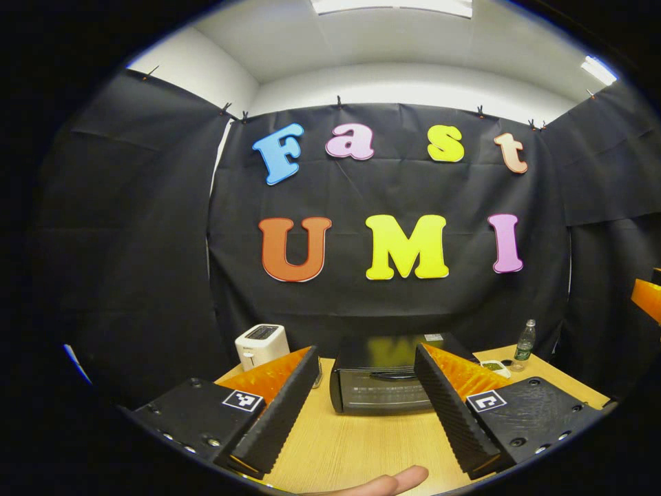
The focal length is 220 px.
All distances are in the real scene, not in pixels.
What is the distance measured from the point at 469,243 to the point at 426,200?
26.9 cm

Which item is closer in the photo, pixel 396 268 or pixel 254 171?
pixel 396 268

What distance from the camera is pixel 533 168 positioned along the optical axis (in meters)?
0.641

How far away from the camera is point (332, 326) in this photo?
0.821 metres

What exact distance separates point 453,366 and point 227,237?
38.54 inches

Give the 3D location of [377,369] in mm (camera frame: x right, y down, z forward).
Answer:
(83, 276, 371)

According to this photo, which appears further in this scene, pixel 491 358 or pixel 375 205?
pixel 375 205

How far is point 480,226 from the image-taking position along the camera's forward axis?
0.742 meters

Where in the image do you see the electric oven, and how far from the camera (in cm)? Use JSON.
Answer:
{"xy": [381, 382], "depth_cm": 36.7}

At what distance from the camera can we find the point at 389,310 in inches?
30.87

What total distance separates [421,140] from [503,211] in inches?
20.76

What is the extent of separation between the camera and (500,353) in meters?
0.550

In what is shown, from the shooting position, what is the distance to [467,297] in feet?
2.328

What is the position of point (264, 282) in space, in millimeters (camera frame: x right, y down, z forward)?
(-280, 158, 889)

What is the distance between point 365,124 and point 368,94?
0.994 feet

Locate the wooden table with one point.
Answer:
(360, 448)

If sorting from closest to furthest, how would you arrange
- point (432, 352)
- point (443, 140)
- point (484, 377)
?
point (484, 377) < point (432, 352) < point (443, 140)

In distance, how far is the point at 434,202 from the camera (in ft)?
2.706

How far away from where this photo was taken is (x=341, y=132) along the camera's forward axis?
0.922m
